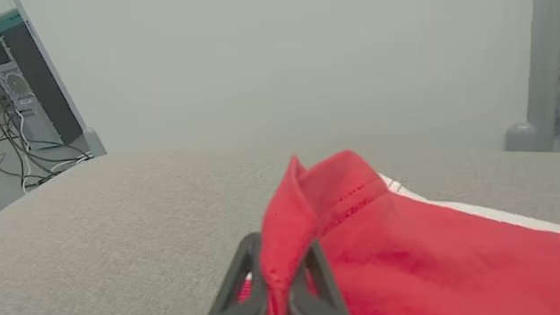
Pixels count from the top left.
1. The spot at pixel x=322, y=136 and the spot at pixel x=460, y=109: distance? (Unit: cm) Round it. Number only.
23
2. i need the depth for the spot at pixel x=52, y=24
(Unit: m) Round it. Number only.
0.97
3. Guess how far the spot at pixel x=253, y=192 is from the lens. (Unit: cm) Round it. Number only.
37
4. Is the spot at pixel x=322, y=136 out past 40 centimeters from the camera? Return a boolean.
True
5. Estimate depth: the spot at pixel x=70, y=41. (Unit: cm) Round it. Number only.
97
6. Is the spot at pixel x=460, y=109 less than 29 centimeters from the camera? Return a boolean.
False
